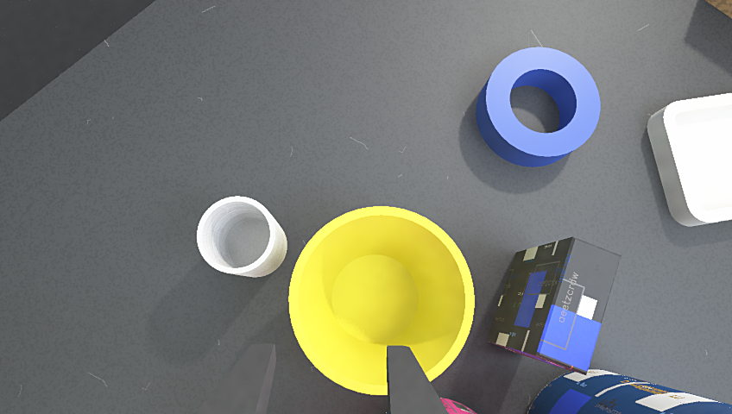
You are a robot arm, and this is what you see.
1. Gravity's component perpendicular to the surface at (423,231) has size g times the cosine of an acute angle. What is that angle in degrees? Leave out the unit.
77
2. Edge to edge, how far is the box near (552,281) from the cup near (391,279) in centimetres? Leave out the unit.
2.1
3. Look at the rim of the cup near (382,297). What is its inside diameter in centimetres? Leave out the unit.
6.2
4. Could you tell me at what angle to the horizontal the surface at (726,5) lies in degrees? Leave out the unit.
90
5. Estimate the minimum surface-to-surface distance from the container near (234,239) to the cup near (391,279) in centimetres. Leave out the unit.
1.2
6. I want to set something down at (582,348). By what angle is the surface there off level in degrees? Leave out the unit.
0
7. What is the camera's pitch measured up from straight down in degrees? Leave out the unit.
11
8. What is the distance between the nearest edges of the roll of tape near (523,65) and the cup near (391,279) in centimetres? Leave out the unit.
6.4
